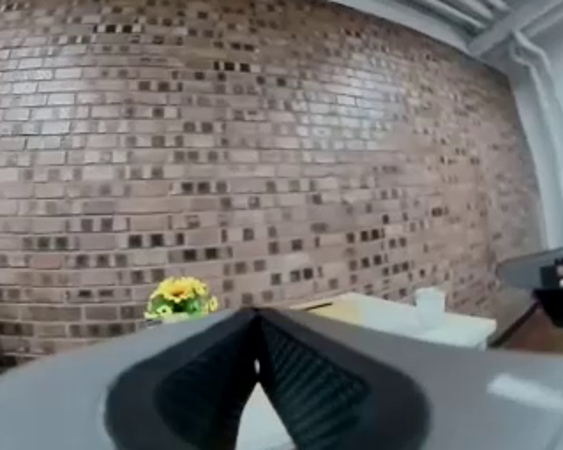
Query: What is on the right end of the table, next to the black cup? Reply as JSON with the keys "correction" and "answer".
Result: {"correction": "The cup is white, not black.", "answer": "Nothing else can be clearly made out right beside it."}
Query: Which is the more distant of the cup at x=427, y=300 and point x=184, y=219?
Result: Point x=184, y=219, it's more distant.
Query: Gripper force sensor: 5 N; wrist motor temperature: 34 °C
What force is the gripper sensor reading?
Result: 5 N
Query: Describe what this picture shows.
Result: A gripper with dark fingers points toward a white table holding a white cup, with yellow flowers to the left and a large brick wall behind.
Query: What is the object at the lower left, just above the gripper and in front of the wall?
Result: A bunch of yellow flowers
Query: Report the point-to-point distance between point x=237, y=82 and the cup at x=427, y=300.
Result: ~99.7 centimetres
